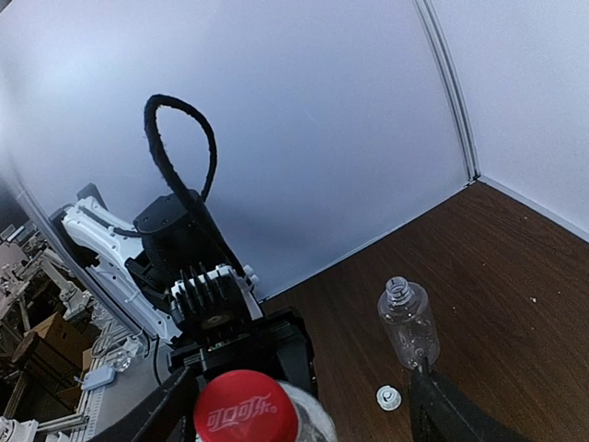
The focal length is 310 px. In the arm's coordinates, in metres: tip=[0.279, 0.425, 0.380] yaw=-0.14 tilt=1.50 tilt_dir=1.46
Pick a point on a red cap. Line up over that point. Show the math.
Red cap: at (244, 407)
Spot straight below the gripper: below the picture
Error right in the picture ≈ -0.012 m
Error up in the picture ≈ -0.013 m (measured parallel to the ground, though from here the point appears above the landing spot)
Picture right, in the arm's axes = (cos(yaw), sin(yaw)) = (cos(-0.14), sin(-0.14)) = (0.990, -0.140)
Picture up, in the arm's axes = (-sin(yaw), cos(yaw)) = (0.140, 0.990)
Move = error right * picture right + error up * picture up = -0.012 * (0.990, -0.140) + (-0.013) * (0.140, 0.990) = (-0.014, -0.011) m
Target = tip + move = (0.279, 0.425) + (-0.014, -0.011) = (0.265, 0.414) m
Distance to move = sqrt((-0.014)^2 + (-0.011)^2) = 0.018 m
Lined up before moving (within 0.02 m)? 0.018 < 0.02, so yes
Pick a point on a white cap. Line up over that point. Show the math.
White cap: at (387, 396)
Spot straight below the gripper: below the picture
Error right in the picture ≈ -0.017 m
Error up in the picture ≈ 0.162 m
Picture right, in the arm's axes = (cos(yaw), sin(yaw)) = (cos(-0.14), sin(-0.14)) = (0.990, -0.140)
Picture up, in the arm's axes = (-sin(yaw), cos(yaw)) = (0.140, 0.990)
Move = error right * picture right + error up * picture up = -0.017 * (0.990, -0.140) + 0.162 * (0.140, 0.990) = (0.006, 0.163) m
Target = tip + move = (0.279, 0.425) + (0.006, 0.163) = (0.285, 0.588) m
Distance to move = sqrt(0.006^2 + 0.163^2) = 0.163 m
Lined up before moving (within 0.02 m)? 0.163 >= 0.02, so no
